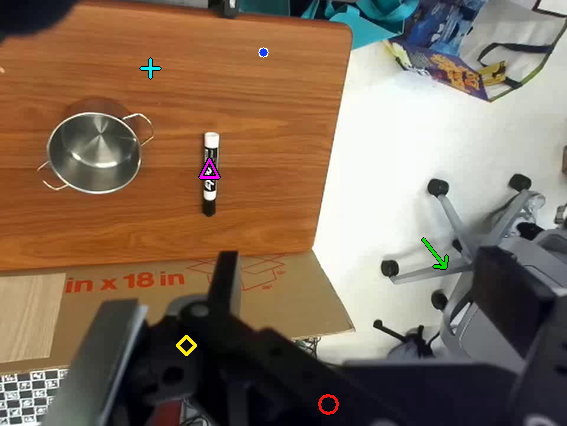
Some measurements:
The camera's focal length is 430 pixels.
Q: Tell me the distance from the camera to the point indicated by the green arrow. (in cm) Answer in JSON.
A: {"answer_cm": 153.0}
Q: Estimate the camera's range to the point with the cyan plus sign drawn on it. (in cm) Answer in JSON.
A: {"answer_cm": 50.2}
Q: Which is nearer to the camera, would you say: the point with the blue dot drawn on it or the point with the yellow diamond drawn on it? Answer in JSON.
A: {"answer": "point with the yellow diamond drawn on it"}
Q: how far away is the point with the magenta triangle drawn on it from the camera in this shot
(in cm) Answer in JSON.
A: {"answer_cm": 57.7}
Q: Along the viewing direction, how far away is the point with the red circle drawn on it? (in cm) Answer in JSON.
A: {"answer_cm": 7.4}
